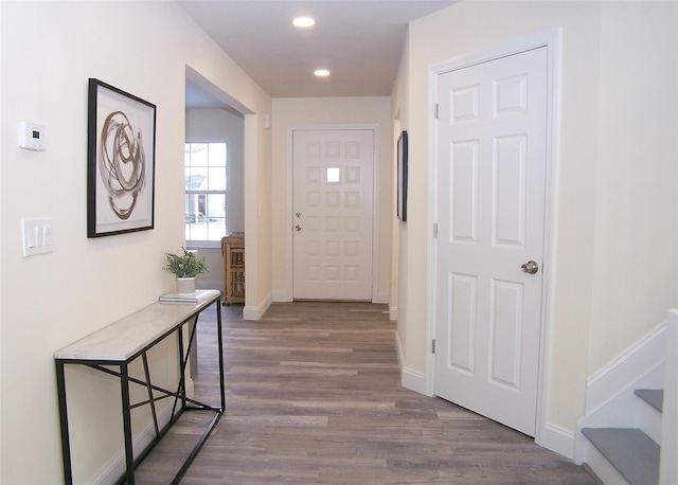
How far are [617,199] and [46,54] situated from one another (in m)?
2.43

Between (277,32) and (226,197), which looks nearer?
(277,32)

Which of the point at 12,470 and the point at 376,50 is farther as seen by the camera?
the point at 376,50

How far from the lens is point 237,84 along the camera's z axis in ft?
14.3

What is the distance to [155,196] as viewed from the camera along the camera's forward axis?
105 inches

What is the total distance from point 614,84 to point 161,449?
2.85 meters

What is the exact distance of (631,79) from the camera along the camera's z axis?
88.9 inches

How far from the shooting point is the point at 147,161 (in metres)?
2.52

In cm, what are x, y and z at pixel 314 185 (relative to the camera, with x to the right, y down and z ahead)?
(-30, -69, 607)

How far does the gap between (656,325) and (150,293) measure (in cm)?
249

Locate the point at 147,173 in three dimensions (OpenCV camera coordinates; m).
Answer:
(-0.97, -0.35, 2.52)

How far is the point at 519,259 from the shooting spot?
266cm

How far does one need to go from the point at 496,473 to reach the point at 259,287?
3530 mm

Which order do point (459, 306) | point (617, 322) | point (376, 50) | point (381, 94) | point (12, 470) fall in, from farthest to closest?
1. point (381, 94)
2. point (376, 50)
3. point (459, 306)
4. point (617, 322)
5. point (12, 470)

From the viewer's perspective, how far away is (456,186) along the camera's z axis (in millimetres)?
3002

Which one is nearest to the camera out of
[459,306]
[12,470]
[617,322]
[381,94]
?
[12,470]

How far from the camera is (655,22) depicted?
222 centimetres

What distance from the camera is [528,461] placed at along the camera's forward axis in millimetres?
2436

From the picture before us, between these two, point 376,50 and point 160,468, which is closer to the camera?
point 160,468

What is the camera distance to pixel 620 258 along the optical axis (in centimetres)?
232

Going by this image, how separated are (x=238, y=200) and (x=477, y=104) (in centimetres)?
432

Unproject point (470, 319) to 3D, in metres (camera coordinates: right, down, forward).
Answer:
(0.79, 0.46, 2.96)

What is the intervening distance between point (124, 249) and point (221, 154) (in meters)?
4.50
